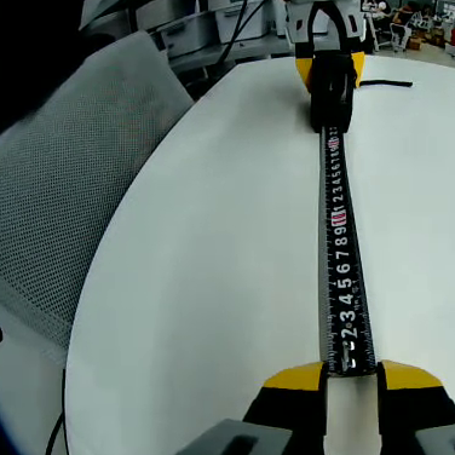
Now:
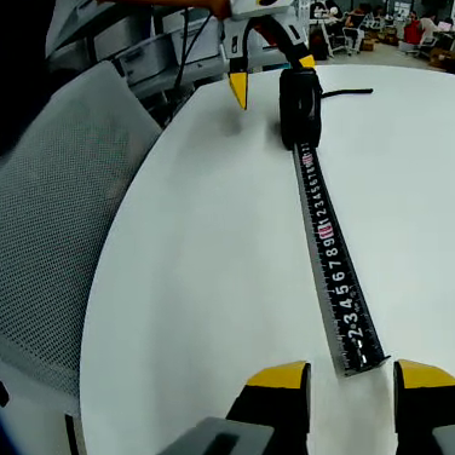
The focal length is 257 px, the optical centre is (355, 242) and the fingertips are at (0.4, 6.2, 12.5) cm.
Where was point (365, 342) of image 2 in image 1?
[358, 345]
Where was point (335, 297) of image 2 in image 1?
[336, 290]
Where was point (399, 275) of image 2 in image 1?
[411, 276]
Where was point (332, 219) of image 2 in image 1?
[347, 207]
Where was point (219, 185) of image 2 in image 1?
[241, 162]
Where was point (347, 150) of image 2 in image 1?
[380, 142]
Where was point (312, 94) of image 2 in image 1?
[345, 78]
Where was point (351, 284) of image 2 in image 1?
[355, 279]
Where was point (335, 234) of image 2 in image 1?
[348, 222]
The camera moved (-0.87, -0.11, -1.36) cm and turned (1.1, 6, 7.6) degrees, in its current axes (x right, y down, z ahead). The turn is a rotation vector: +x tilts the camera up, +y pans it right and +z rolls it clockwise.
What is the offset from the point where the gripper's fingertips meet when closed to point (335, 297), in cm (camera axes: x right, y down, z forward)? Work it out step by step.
Match in image 1: (336, 290)
Lens distortion: small
With the camera's turn undone = (336, 290) rotated by (-1.1, -6, -7.6) degrees = (316, 300)
Parallax in x = 316 - 335 = -19 px
Pixels from centre = 316 - 355 = -39 px
Depth = (focal length * move right - pixels from centre * move ahead) / parallax = (257 * (-0.87) - (-39) * (-1.36)) / (-19) = (-223.59 - 53.04) / (-19) = -276.63 / (-19) = 14.6 cm
Right of the camera = (x - centre x) * depth / focal length = (335 - 355) * 14.6 / 257 = -1.1 cm
Down from the camera = (y - centre y) * depth / focal length = (297 - 242) * 14.6 / 257 = 3.1 cm
From the fingertips = (right, down, depth) - fingertips = (-1.1, 3.1, 14.6) - (0.4, 6.2, 12.5) = (-1.5, -3.1, 2.1) cm
Between the fingers? no
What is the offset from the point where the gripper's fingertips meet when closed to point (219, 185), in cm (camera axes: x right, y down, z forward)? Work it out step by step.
Match in image 1: (241, 162)
Lens distortion: too large to triangulate
Depth by eye ≈ 22.7 cm
Right of the camera ≈ -13.6 cm
Down from the camera ≈ -5.7 cm
From the fingertips = (right, down, depth) - fingertips = (-13.6, -5.7, 22.7) - (0.4, 6.2, 12.5) = (-14.0, -11.9, 10.2) cm
Between the fingers? no
